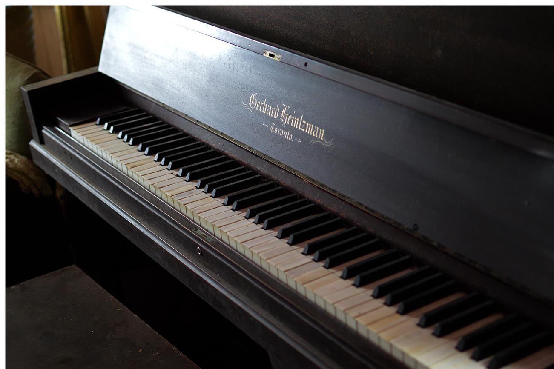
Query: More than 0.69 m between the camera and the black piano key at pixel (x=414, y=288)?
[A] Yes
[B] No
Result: [A]
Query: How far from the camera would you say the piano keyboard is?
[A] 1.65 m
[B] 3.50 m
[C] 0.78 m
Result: [A]
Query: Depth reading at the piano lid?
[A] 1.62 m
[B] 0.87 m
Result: [A]
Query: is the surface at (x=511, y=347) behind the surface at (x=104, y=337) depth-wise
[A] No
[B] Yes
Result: [A]
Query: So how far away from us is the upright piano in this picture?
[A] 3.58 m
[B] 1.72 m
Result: [B]
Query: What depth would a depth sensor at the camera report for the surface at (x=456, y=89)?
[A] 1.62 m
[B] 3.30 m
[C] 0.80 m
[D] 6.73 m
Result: [A]
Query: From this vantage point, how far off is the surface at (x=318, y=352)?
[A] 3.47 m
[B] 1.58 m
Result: [B]
